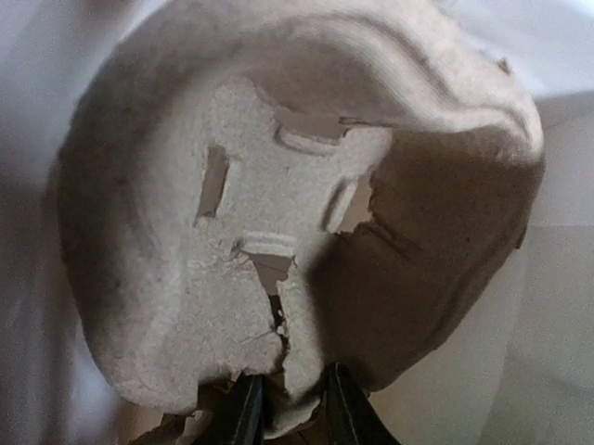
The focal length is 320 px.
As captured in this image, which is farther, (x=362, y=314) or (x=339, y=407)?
(x=362, y=314)

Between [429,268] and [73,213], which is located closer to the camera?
[73,213]

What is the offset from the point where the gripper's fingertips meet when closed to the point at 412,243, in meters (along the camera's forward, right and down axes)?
(0.010, 0.040, -0.043)

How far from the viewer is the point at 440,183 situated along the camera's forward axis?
0.097m

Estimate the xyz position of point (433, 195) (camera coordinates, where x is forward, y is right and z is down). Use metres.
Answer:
(0.099, 0.047, -0.008)

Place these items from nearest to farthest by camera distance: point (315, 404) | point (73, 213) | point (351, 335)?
point (73, 213) < point (315, 404) < point (351, 335)

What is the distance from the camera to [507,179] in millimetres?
86

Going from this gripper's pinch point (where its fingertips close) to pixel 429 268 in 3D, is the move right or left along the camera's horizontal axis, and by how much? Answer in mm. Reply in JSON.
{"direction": "right", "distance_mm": 46}

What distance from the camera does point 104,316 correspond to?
2.61 inches

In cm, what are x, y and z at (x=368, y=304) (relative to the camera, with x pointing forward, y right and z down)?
(10.6, 2.6, 3.0)

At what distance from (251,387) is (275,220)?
0.049 meters

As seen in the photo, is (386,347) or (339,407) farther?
(386,347)

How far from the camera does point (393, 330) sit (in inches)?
3.97

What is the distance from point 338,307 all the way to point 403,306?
23mm

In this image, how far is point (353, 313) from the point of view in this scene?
107 millimetres

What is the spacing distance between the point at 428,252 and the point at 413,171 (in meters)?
0.028

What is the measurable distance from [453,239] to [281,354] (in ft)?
0.220

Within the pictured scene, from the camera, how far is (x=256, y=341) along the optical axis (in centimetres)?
9.2

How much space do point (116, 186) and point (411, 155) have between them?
0.086 meters

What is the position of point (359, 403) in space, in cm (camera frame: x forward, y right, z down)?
(6.8, 1.6, 4.6)

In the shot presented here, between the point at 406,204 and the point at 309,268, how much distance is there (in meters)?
0.040

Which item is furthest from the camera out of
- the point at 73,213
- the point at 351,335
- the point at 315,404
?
the point at 351,335

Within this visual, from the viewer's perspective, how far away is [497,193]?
0.088 metres

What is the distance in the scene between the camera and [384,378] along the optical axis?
9.6 centimetres

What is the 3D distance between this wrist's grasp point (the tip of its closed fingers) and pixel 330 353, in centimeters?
1.5

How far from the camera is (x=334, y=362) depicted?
9.8 centimetres
